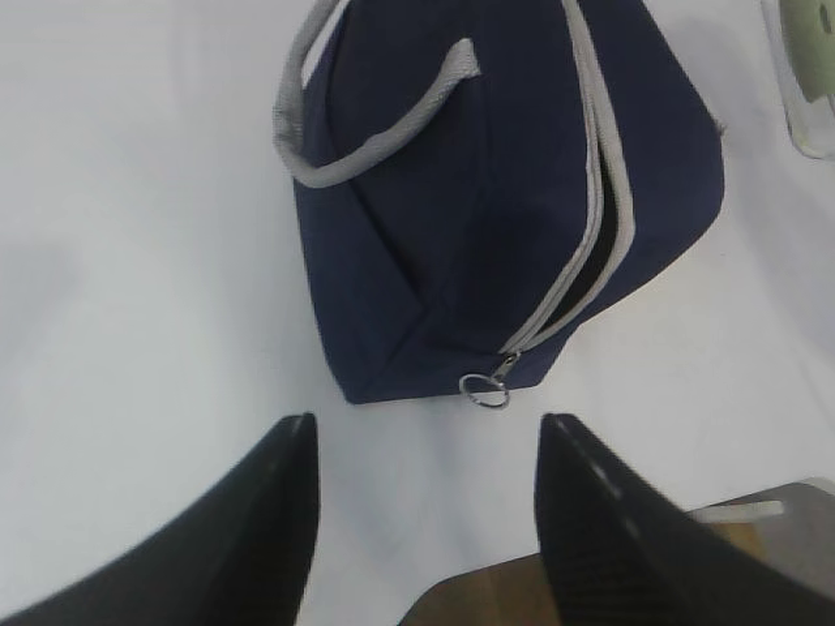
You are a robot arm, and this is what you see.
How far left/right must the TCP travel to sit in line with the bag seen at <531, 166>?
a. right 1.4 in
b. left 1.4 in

a

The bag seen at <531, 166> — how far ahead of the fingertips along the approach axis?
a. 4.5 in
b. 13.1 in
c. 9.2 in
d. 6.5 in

a

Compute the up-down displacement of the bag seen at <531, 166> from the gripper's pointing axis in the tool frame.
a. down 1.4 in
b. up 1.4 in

b

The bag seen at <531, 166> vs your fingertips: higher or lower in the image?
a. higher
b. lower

a

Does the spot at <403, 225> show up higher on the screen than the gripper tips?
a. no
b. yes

b

